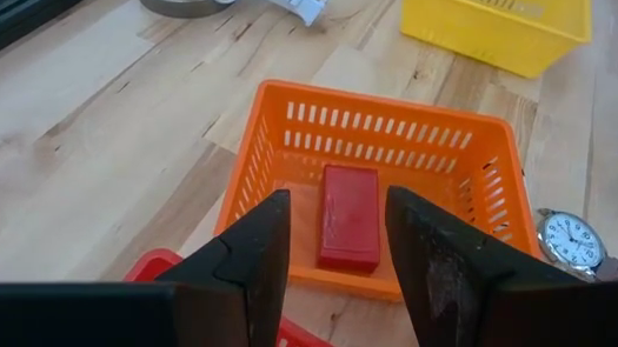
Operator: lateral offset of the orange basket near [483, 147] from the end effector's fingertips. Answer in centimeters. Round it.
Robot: 10 centimeters to the right
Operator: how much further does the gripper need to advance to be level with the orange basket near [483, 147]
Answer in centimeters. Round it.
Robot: 13 centimeters
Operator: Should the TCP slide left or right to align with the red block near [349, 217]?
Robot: right
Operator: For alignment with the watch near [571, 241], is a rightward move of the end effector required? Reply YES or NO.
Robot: YES
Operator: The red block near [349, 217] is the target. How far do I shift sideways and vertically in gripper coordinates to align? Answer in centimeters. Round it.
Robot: 1 centimeter to the right, 7 centimeters down
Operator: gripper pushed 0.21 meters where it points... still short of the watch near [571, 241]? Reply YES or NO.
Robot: NO
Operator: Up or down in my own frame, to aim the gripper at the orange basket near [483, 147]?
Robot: down
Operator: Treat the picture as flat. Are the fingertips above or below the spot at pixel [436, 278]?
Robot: above
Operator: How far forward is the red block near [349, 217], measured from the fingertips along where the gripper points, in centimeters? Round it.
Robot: 10 centimeters
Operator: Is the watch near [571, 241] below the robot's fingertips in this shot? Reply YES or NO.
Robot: YES
